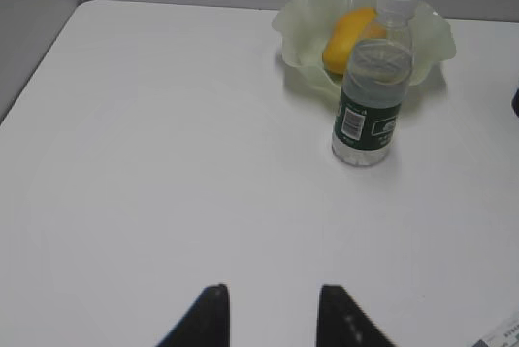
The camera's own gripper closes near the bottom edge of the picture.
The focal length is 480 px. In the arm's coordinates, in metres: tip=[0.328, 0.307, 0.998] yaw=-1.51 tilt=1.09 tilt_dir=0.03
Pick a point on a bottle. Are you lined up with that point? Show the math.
Bottle: at (379, 70)
Going straight down, the gripper lands: below the picture
Gap right in the picture ≈ 0.103 m
Gap up in the picture ≈ 0.294 m
Picture right, in the arm's axes = (cos(yaw), sin(yaw)) = (cos(-1.51), sin(-1.51)) = (0.061, -0.998)
Picture up, in the arm's axes = (-sin(yaw), cos(yaw)) = (0.998, 0.061)
Move = gap right × picture right + gap up × picture up = 0.103 × (0.061, -0.998) + 0.294 × (0.998, 0.061) = (0.300, -0.085) m
New position = tip + move = (0.328, 0.307) + (0.300, -0.085) = (0.628, 0.222) m
Distance to move = √(0.300² + (-0.085)²) = 0.312 m
Lined up (within 0.02 m)? 0.312 ≥ 0.02, so no
